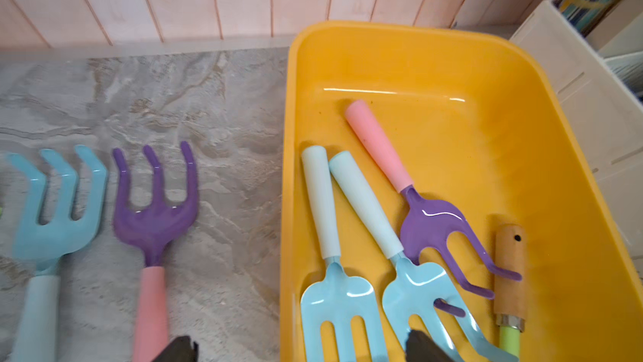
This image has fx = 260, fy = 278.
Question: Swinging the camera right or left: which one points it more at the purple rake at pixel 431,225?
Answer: right

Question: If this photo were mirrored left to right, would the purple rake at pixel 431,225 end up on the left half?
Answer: yes

